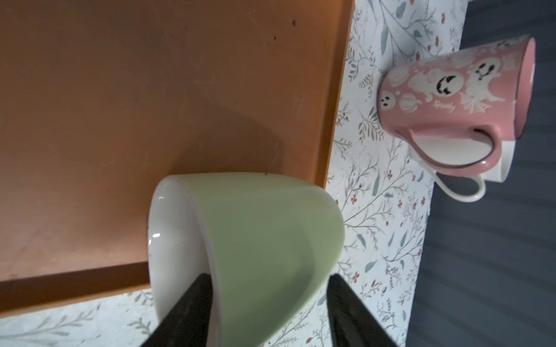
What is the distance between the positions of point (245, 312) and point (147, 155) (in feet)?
0.320

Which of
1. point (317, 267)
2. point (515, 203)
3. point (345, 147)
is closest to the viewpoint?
point (317, 267)

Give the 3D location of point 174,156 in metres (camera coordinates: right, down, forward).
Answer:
(-0.065, -0.010, 0.131)

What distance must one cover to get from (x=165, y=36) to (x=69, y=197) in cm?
9.5

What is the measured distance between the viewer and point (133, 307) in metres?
0.133

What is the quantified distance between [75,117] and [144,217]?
59 mm

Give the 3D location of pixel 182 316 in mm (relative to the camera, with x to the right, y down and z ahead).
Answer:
(-31, 43, 70)

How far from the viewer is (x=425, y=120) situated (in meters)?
0.236

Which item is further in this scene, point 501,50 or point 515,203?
point 515,203

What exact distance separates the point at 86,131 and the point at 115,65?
35 mm

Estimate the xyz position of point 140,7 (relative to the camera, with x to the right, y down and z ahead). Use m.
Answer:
(-0.074, -0.084, 0.111)

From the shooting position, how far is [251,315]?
75 mm

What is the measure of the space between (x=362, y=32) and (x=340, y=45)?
5.5 cm

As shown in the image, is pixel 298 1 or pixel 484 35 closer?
pixel 298 1

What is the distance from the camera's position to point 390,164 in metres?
0.304

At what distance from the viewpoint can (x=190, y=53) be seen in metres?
0.128

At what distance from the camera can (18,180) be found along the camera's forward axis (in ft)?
0.307

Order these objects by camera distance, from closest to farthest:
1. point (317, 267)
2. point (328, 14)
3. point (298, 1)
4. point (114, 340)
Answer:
1. point (317, 267)
2. point (114, 340)
3. point (298, 1)
4. point (328, 14)

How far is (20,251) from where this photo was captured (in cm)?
9.7

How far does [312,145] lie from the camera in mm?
203

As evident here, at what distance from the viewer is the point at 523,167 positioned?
37.4 cm

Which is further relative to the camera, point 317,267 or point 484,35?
point 484,35

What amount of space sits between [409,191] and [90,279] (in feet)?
1.297
